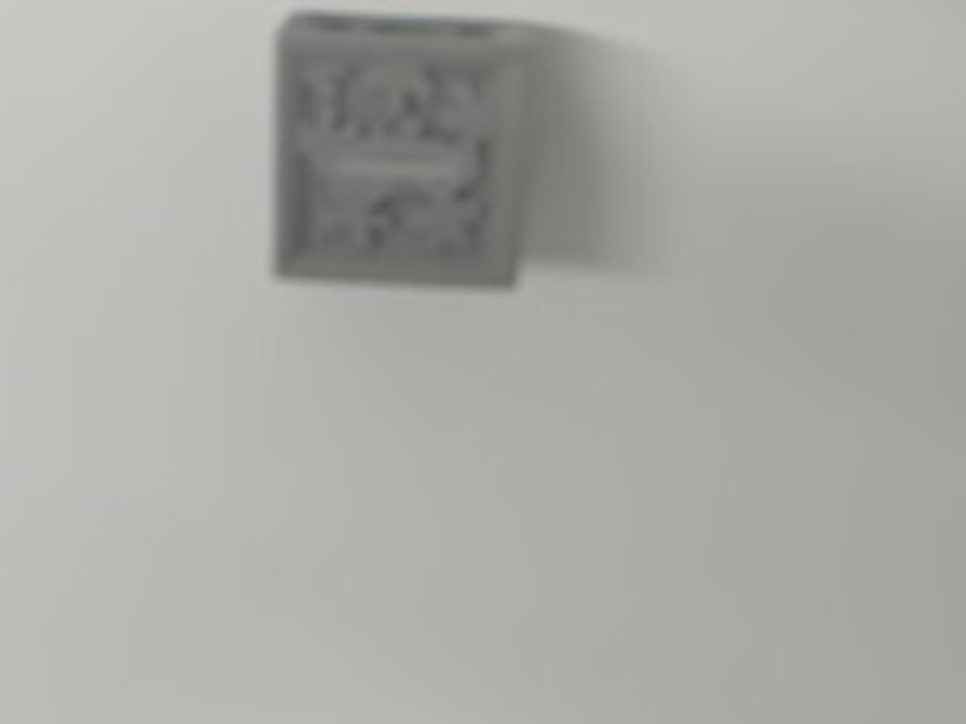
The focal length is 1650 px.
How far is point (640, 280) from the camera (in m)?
0.413
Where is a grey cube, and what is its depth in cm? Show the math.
Location: (404, 116)
Opposite edges: (278, 144), (523, 154)
Apparent size = √((523 - 278)² + (154 - 144)²) = 245 px
Real size ≈ 5.3 cm
Depth = focal length · real size / apparent size = 1650 · 5.3 / 245 = 35.7 cm
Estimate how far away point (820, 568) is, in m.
0.434
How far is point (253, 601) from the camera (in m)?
0.437
